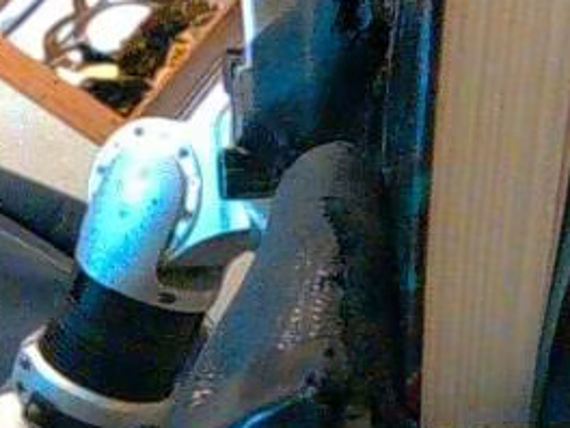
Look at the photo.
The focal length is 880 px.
The distance between the lens and pixel (195, 398) is 6.3 cm.
Of pixel (389, 277) and pixel (52, 368), the one nearer the lens is pixel (389, 277).
The distance between the lens and pixel (536, 422) is 6.4 cm.
The camera is separated from pixel (175, 241) by 32.9 cm.
The estimated depth of pixel (566, 74) from the camera is 5.7 cm.
The depth of pixel (454, 413) is 6.4 cm.
